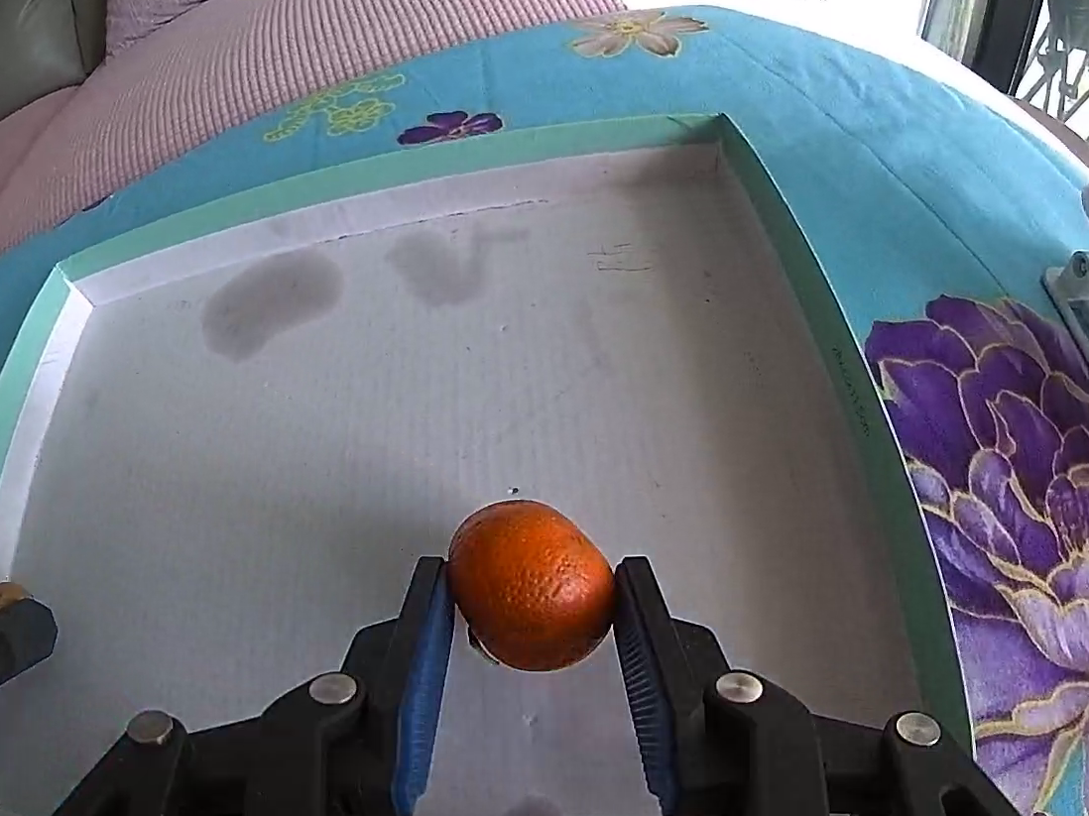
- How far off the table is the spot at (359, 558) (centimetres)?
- 0.0 cm.
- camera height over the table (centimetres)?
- 14.2 cm.
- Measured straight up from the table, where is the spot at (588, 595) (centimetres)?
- 3.3 cm.
